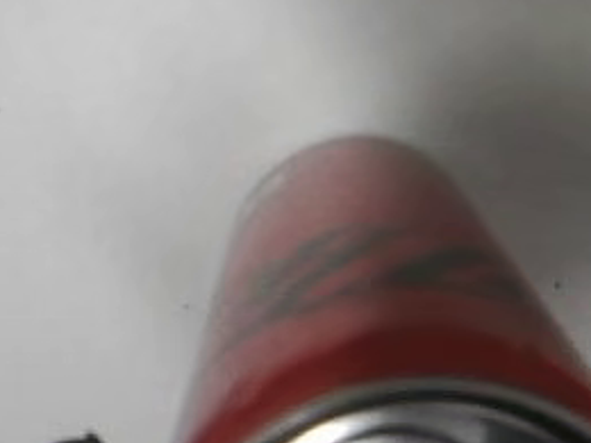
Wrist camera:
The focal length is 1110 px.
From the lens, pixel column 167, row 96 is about 24 cm away.
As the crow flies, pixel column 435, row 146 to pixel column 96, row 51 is 7 cm.
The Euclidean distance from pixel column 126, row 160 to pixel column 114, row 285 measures 3 cm.
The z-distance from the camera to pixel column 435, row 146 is 24 cm.
